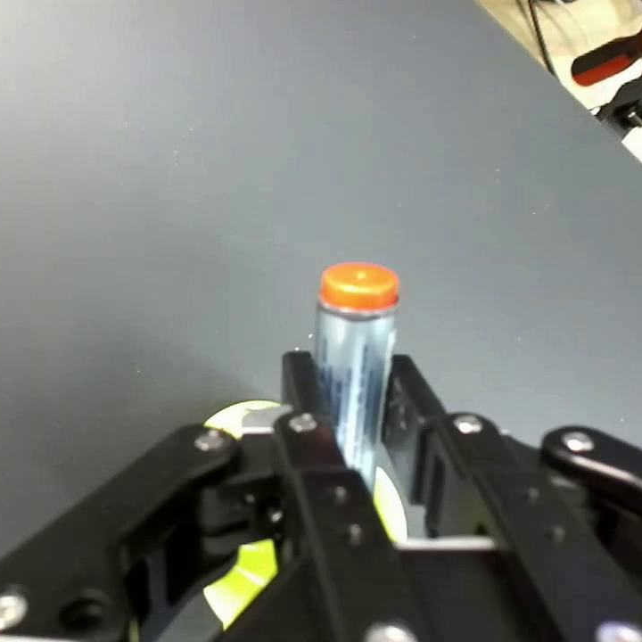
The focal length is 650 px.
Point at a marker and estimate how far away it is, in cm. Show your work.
Pixel: (355, 335)
Edges: (318, 371), (387, 378)
Span in the image = √((387 - 318)² + (378 - 371)²) = 69 px
True span ≈ 1.7 cm
Distance = focal length × true span / span in the image = 650 × 1.7 / 69 = 16.0 cm
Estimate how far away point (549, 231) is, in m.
0.37
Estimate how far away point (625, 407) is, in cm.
38.7
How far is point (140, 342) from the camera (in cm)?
33.9
